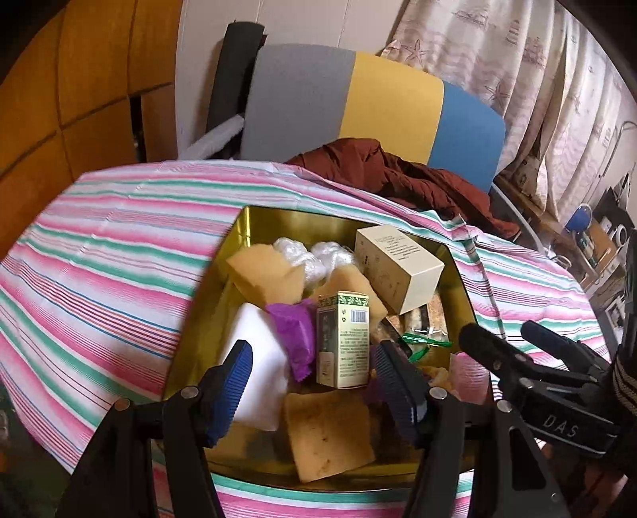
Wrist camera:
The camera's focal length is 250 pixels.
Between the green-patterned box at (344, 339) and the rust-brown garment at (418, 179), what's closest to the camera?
green-patterned box
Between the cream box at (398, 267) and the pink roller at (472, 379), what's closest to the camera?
pink roller
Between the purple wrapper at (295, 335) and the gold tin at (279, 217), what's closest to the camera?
purple wrapper
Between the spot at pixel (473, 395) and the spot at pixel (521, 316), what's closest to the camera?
spot at pixel (473, 395)
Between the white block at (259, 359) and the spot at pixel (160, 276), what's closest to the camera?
white block at (259, 359)
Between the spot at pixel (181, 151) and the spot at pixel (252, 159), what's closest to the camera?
spot at pixel (252, 159)
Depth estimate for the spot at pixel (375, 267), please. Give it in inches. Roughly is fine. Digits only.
10
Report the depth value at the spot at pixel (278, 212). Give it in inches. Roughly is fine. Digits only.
11
